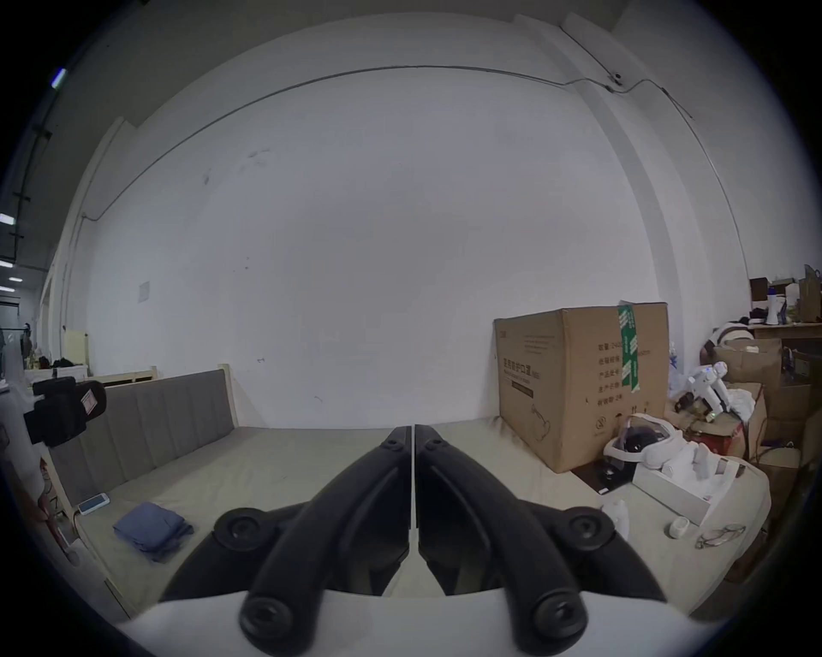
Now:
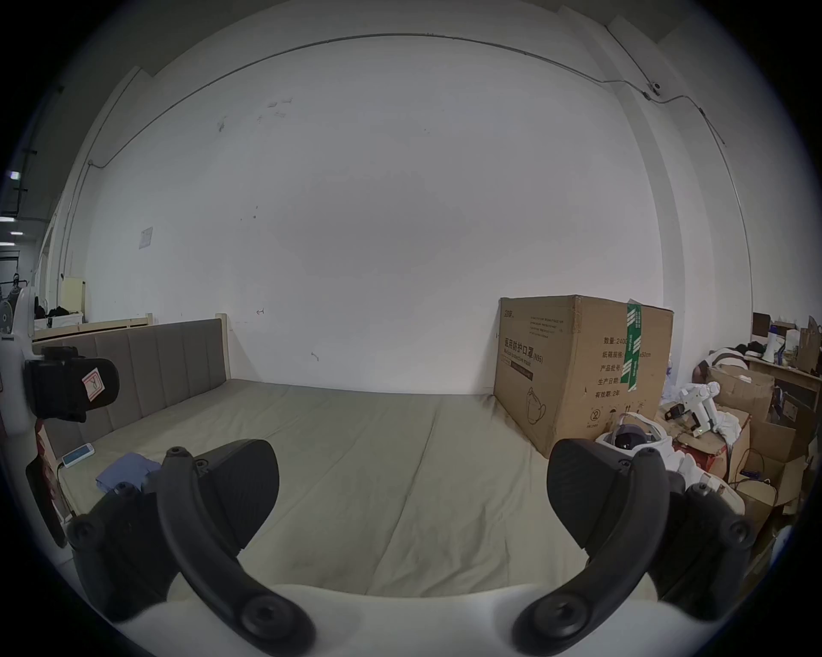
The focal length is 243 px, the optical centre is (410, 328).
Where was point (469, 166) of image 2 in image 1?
[445, 194]
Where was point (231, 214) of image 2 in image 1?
[223, 266]
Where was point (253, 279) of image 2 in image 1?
[251, 328]
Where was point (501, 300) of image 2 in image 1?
[495, 322]
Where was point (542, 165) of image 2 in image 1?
[516, 180]
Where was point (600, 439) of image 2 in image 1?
[608, 445]
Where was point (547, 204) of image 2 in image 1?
[527, 218]
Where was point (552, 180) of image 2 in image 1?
[528, 194]
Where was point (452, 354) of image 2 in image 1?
[453, 382]
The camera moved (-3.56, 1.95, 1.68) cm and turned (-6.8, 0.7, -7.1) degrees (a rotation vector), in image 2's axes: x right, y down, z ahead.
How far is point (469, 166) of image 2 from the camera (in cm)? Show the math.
Match in image 1: (445, 194)
Lens distortion: too large to triangulate
Depth ≈ 109.5 cm
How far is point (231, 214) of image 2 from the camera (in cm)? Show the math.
Match in image 1: (223, 266)
Lens distortion: too large to triangulate
Depth ≈ 110.2 cm
